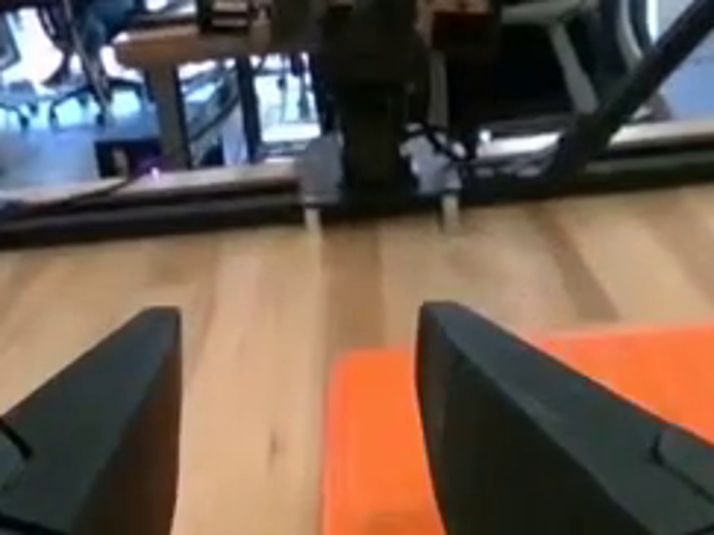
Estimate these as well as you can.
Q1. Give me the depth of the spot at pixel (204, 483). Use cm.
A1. 45.0

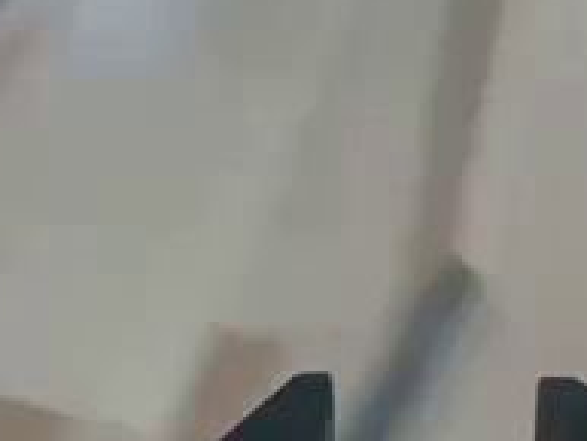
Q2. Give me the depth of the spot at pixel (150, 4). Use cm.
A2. 28.9

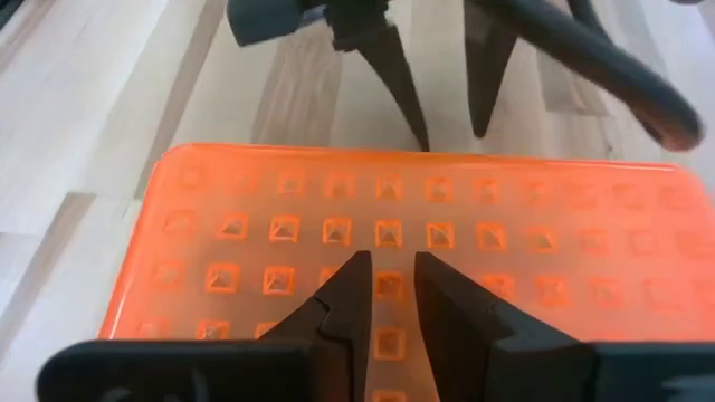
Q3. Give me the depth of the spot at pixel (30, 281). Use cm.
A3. 16.9

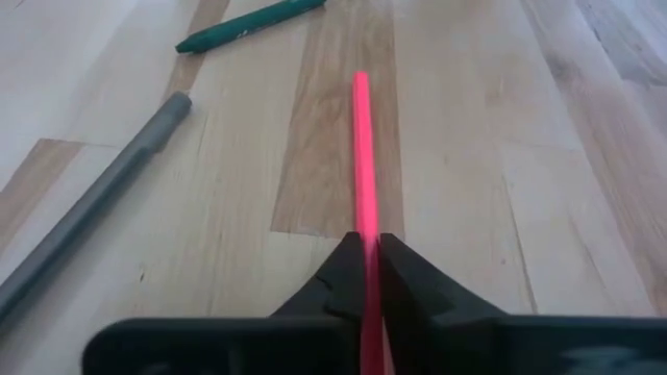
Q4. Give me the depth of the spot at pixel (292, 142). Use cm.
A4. 11.5

